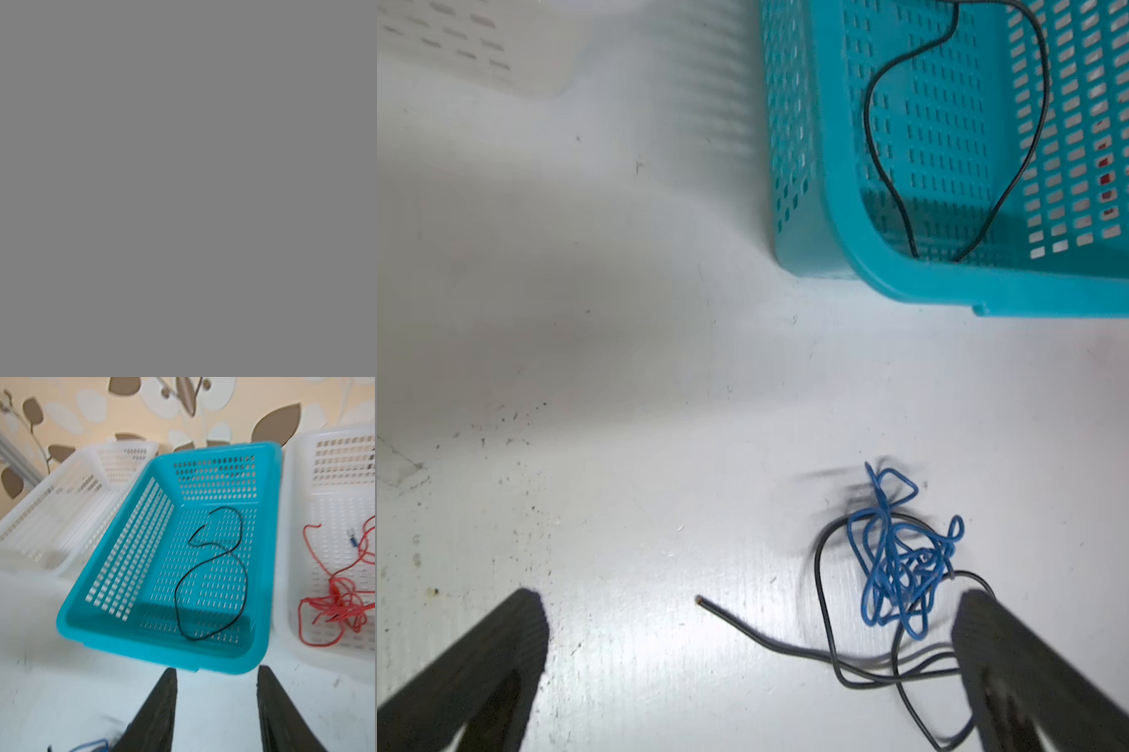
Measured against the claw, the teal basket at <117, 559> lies left.
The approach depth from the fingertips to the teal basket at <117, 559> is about 244 millimetres.
